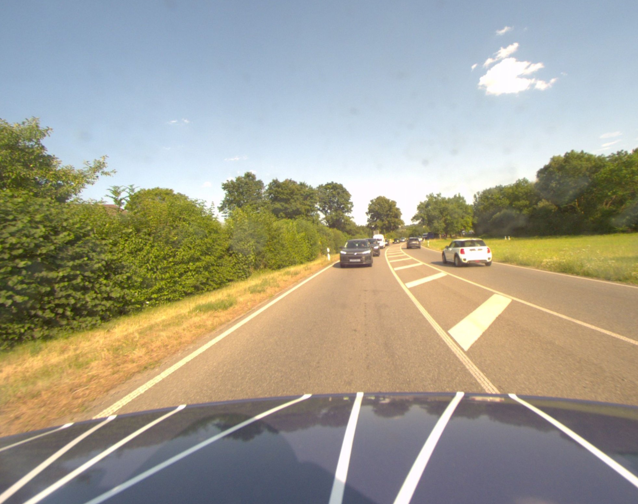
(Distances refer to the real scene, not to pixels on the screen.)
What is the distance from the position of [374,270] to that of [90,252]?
11.7 meters

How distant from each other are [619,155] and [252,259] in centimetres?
6878

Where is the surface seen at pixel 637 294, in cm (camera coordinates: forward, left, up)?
(669, -839, -112)

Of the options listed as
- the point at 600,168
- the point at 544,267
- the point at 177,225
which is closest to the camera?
the point at 177,225

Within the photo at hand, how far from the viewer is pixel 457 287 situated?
30.0 ft

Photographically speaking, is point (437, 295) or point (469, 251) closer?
point (437, 295)

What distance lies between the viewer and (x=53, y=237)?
6663 mm

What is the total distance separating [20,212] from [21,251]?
1161 millimetres

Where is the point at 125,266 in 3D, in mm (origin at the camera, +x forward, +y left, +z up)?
(8084, 4643, -348)

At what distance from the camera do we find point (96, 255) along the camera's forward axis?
731 centimetres

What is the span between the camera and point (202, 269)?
10132mm

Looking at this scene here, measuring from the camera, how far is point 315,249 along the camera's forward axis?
24345mm

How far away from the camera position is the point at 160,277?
29.1 ft

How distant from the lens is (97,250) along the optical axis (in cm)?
697

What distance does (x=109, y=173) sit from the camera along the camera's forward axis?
32.3ft

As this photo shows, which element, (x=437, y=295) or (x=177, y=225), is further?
(x=177, y=225)

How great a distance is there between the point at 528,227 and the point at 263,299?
82.2 metres

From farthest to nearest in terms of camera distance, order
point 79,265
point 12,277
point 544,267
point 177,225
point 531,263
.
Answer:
1. point 531,263
2. point 544,267
3. point 177,225
4. point 79,265
5. point 12,277

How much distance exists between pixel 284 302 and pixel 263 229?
8.95 meters

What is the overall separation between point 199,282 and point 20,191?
473 centimetres

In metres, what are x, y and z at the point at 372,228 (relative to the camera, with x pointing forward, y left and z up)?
(77.46, -14.65, 6.25)

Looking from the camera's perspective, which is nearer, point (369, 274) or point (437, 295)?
point (437, 295)

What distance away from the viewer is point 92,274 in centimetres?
668
